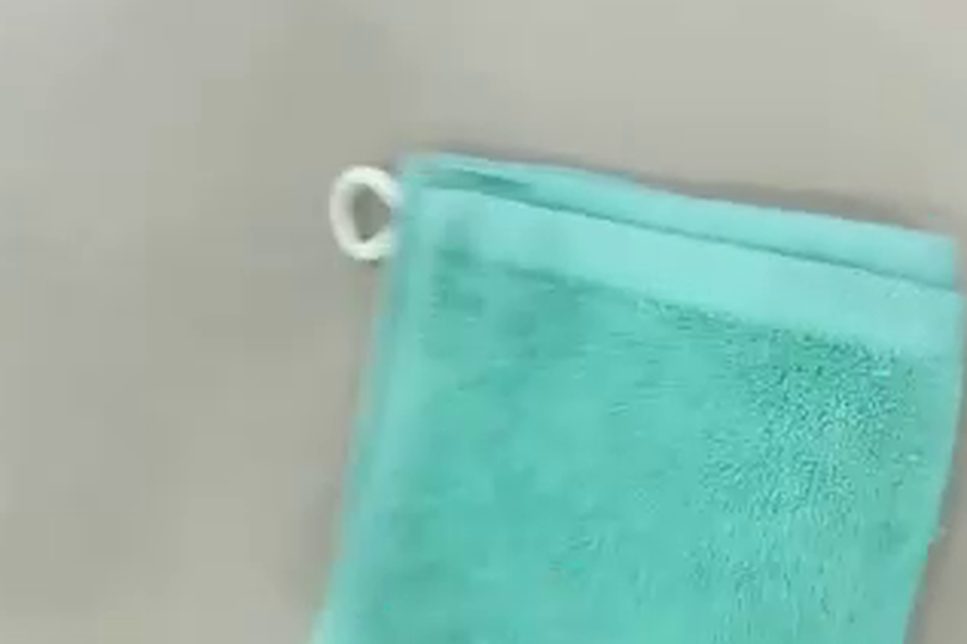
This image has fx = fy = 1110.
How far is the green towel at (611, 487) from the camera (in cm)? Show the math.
Physical span ≈ 16.9 cm
Edges: (357, 440), (927, 546)
Apparent span = √((927 - 357)² + (546 - 440)²) = 580 px
Depth = focal length × physical span / apparent span = 1110 × 16.9 / 580 = 32.3 cm
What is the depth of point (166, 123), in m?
0.362
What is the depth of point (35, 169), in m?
0.372
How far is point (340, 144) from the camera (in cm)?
35.2
